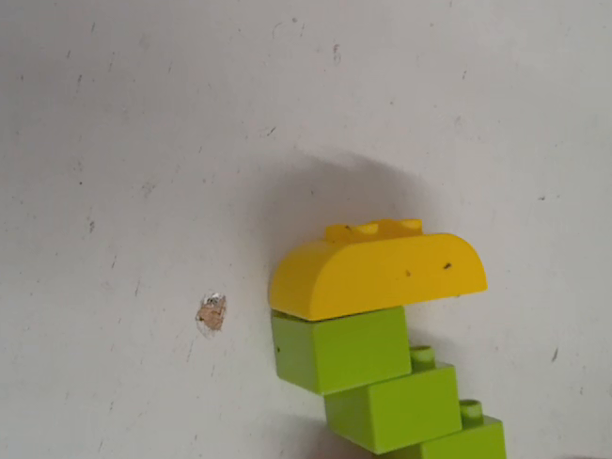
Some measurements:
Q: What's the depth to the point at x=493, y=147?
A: The point at x=493, y=147 appears at a camera distance of 265 millimetres.
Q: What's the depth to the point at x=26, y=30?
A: The point at x=26, y=30 appears at a camera distance of 183 millimetres.
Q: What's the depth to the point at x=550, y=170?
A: The point at x=550, y=170 appears at a camera distance of 279 millimetres.
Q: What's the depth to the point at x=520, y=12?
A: The point at x=520, y=12 appears at a camera distance of 276 millimetres.
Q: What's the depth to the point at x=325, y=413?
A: The point at x=325, y=413 appears at a camera distance of 223 millimetres.
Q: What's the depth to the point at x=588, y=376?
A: The point at x=588, y=376 appears at a camera distance of 282 millimetres.
